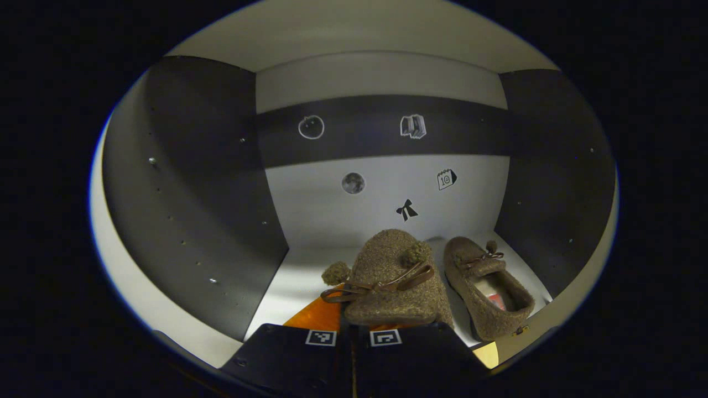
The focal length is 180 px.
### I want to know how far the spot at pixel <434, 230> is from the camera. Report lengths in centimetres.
approximately 33.2 centimetres

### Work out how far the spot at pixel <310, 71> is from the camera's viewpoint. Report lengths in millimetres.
approximately 214 millimetres

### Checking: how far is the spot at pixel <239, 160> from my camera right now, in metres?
approximately 0.214 metres

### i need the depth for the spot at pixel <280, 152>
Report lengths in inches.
approximately 10.8 inches

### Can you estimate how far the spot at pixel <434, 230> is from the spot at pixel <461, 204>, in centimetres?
approximately 8.1 centimetres

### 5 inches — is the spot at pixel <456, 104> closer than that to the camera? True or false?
false

